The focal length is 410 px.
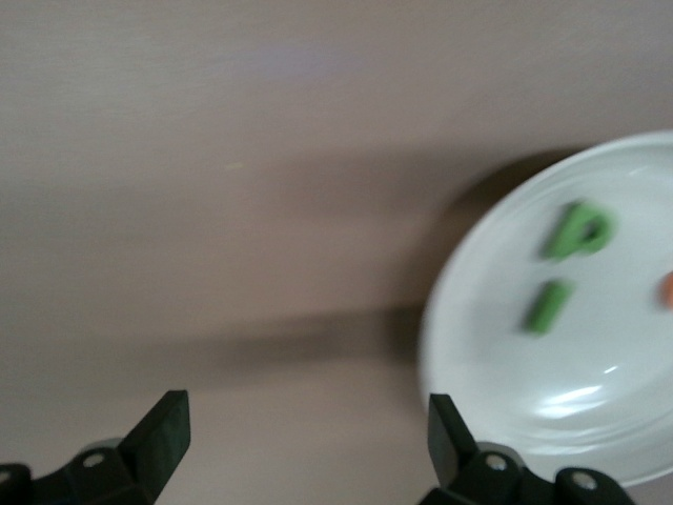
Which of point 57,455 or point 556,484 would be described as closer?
point 556,484

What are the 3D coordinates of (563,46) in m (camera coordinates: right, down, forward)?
(0.102, -0.095, 0.184)

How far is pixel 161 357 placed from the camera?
0.225 meters

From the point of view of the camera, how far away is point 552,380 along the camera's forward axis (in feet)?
0.769

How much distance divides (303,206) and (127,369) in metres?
0.136

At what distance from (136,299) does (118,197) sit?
5.4 centimetres

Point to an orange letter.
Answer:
(667,289)

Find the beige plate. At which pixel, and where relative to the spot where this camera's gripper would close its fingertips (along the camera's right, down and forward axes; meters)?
(548, 400), offset (0.134, 0.026, 0.074)

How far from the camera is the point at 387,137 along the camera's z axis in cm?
19.3

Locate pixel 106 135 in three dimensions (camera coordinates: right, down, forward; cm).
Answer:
(-10.8, -5.5, 18.8)

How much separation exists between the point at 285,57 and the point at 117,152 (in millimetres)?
90

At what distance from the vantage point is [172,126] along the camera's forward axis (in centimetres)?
18.8

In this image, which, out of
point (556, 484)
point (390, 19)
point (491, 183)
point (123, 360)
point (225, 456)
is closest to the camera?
point (556, 484)

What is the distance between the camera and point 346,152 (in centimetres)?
19.5

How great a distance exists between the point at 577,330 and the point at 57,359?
0.289 meters

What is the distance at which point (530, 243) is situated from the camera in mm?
207

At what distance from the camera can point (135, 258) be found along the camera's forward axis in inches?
8.14

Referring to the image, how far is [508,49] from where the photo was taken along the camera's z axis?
0.184 meters

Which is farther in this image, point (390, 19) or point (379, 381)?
point (379, 381)
